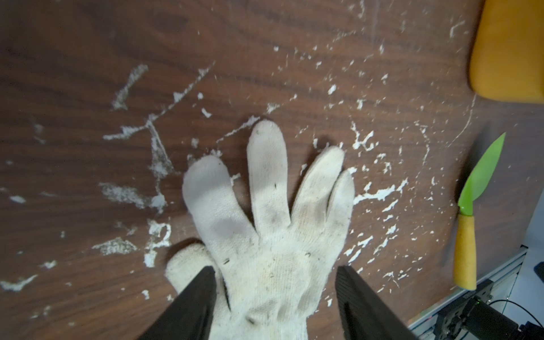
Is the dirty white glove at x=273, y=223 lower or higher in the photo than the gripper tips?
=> In the photo, the dirty white glove at x=273, y=223 appears higher than the gripper tips.
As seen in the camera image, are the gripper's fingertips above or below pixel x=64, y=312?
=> The gripper's fingertips appear above pixel x=64, y=312 in the camera image.
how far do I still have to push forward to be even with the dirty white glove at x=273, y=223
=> Roughly 1.7 in ahead of the tips.
